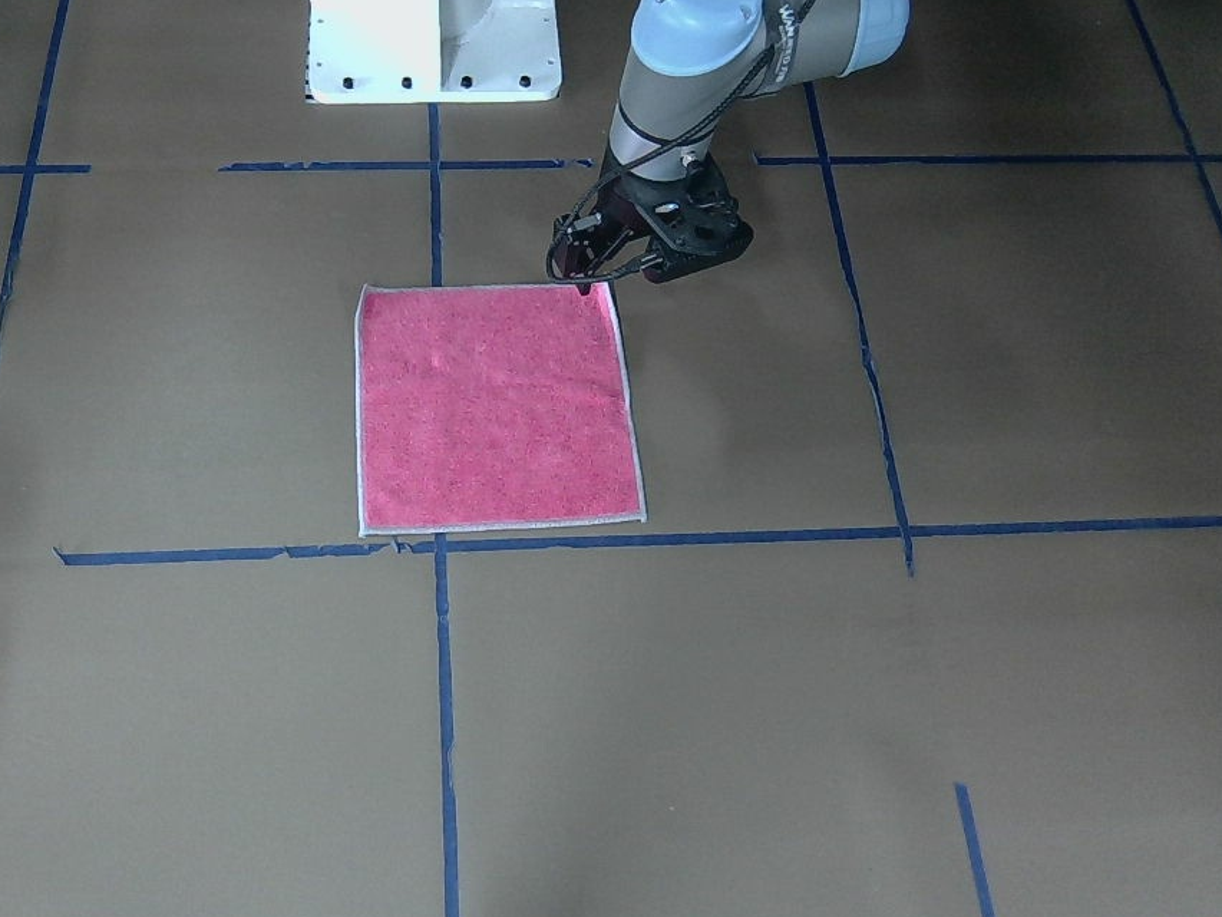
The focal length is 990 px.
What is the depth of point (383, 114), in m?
1.019
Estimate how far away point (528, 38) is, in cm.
105.3
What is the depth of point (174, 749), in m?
0.760
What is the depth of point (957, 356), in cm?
93.1
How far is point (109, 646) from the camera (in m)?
0.790
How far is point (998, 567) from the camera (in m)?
0.850
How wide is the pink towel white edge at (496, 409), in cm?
24.9
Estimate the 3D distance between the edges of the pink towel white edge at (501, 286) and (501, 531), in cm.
23.8
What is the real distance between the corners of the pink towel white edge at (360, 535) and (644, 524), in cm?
24.2
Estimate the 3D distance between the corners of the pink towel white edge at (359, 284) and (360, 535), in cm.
24.2
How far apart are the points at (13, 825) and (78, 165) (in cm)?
60.4
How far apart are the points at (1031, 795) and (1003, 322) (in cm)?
43.3
